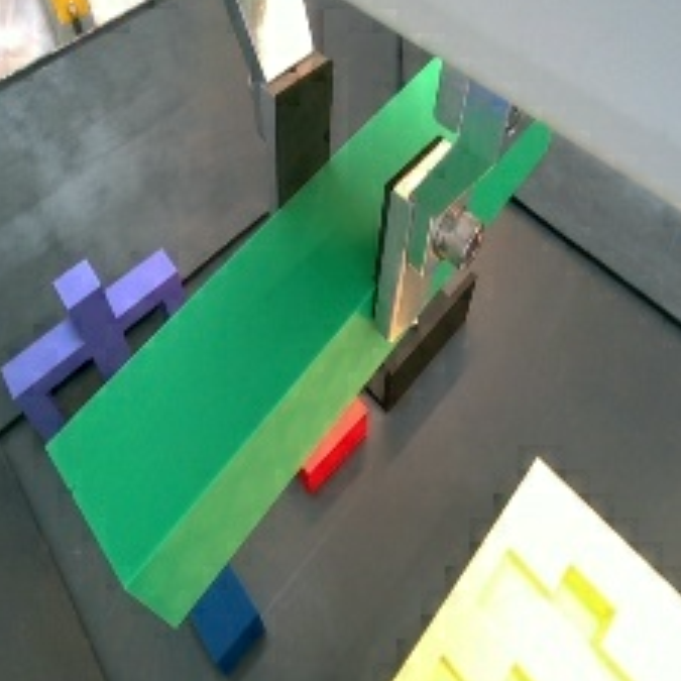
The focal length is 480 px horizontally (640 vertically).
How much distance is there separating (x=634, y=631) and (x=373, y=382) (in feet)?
0.77

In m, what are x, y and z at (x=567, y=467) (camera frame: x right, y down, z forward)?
(0.194, 0.082, 0.412)

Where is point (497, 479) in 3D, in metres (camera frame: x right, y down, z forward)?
(0.133, 0.089, 0.407)

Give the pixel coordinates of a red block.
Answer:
(331, 446)

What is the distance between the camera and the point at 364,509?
39.3 cm

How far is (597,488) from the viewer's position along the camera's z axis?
0.40m

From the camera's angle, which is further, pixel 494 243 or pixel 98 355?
pixel 494 243

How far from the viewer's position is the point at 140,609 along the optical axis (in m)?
0.35

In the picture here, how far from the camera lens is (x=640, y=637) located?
30.2 centimetres

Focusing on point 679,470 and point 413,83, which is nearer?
point 413,83

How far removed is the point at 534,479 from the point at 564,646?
0.08 m

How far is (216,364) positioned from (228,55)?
457 mm

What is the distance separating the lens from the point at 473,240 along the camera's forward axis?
0.386ft

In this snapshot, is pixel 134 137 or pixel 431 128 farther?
pixel 134 137

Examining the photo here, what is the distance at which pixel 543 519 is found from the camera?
33.7cm

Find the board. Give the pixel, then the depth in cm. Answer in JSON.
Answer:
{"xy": [558, 628], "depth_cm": 31.0}

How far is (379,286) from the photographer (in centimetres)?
14.2

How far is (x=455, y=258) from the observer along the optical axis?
4.75 inches

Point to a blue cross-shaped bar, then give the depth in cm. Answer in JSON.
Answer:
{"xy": [89, 325], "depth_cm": 38.4}

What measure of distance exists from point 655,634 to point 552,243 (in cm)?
32.2
